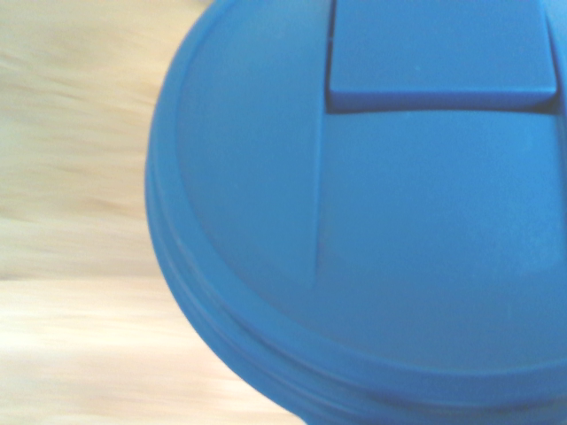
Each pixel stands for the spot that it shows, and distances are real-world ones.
Between the point at (118,99) and the point at (25,247), the distance is 5.9 inches.
The camera sees the point at (149,359) at a depth of 15.6 inches.
The camera is separated from the point at (116,131) by 18.4 inches.
Straight-line distance, the point at (79,99) to the point at (116,131): 1.9 inches.
From the viewpoint of this photo, the point at (79,99) is 18.8 inches away.
